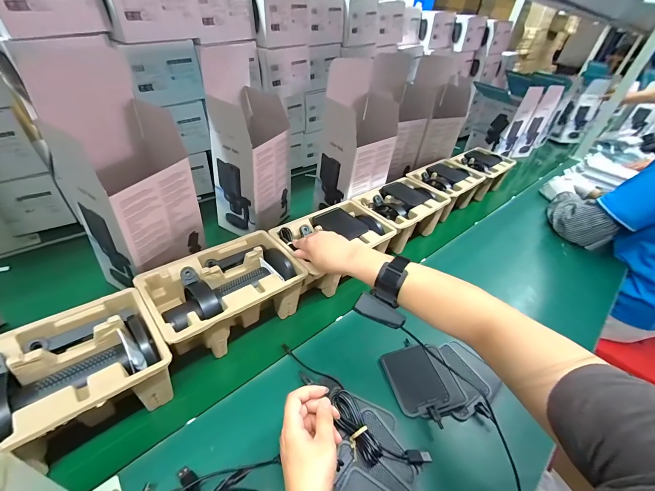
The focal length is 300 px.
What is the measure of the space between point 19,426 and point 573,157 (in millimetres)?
1934

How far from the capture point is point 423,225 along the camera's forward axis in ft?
2.54

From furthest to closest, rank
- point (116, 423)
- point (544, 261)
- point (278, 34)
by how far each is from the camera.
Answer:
point (544, 261) > point (278, 34) > point (116, 423)

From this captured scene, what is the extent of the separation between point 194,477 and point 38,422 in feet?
0.55

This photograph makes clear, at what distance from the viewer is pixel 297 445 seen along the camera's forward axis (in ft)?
1.00

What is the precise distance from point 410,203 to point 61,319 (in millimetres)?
656

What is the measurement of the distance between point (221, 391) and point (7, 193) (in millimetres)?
537

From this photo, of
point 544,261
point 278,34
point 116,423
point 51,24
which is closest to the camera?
point 116,423

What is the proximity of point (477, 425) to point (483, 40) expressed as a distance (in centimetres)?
147.9

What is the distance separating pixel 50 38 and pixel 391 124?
64.2cm

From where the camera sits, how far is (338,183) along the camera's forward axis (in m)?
0.70

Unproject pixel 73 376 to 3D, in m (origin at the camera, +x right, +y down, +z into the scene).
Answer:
(-0.295, 0.153, 0.350)

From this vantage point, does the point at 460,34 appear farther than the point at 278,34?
Yes

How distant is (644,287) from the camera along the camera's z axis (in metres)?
0.76

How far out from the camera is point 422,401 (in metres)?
0.46

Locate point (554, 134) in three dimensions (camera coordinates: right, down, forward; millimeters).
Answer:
(1167, -571, 1549)

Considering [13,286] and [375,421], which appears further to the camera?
[13,286]

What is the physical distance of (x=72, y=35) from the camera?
50.0cm

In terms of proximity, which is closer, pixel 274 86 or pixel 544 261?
pixel 274 86

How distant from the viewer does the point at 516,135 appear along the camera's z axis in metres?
1.25

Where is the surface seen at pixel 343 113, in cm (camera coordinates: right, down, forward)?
(3.3, -26.7, 60.9)

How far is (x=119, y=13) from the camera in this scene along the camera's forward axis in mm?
513

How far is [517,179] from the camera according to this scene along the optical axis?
1.44m
